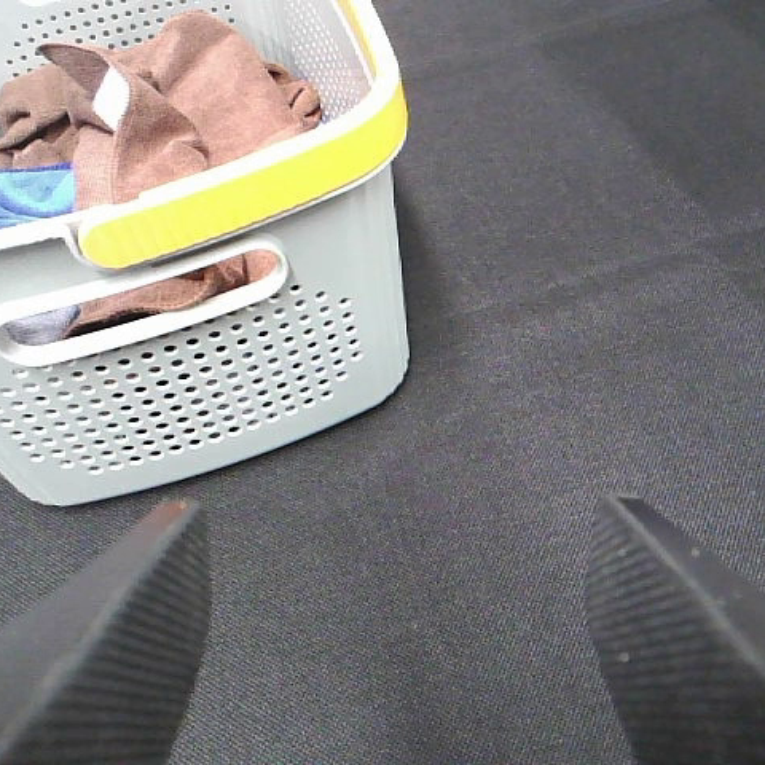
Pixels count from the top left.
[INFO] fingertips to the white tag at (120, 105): 0.436 meters
